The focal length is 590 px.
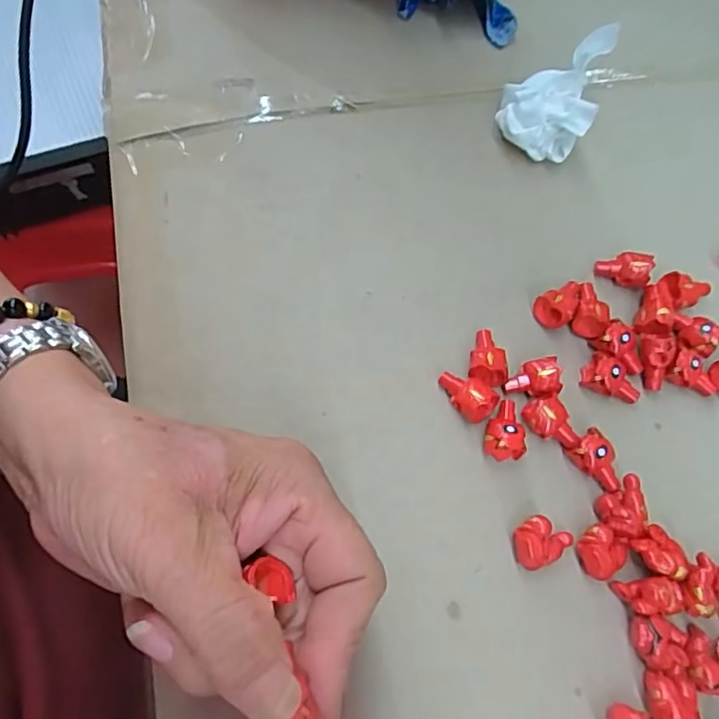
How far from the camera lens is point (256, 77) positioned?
32.3cm

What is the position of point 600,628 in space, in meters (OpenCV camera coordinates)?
(0.095, 0.105, 0.231)

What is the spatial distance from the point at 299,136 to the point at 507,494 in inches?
8.33

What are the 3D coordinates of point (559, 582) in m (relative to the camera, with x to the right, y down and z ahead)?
(0.080, 0.089, 0.236)

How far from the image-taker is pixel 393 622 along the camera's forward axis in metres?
0.225

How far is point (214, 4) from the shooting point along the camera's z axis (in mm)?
346

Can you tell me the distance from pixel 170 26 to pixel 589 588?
364 mm

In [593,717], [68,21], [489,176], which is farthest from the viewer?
[68,21]

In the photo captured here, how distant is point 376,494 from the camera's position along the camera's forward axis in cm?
24.1

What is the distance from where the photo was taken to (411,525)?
0.778ft

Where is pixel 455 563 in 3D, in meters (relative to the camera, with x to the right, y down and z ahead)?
(0.038, 0.081, 0.235)

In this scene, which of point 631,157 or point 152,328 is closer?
point 152,328

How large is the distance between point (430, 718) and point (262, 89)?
30.8cm

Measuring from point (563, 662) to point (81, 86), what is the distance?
657 millimetres

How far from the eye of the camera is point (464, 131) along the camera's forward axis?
1.042 feet

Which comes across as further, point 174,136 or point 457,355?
point 174,136

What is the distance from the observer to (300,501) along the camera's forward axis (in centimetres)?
17.7

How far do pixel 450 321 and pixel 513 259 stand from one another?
0.156 feet

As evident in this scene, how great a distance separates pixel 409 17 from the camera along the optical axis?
0.358 meters

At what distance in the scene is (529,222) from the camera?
0.300m

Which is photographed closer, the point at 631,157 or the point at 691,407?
the point at 691,407

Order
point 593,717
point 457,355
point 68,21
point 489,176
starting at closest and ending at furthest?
point 593,717 < point 457,355 < point 489,176 < point 68,21

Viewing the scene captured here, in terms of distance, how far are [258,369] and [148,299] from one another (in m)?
0.064
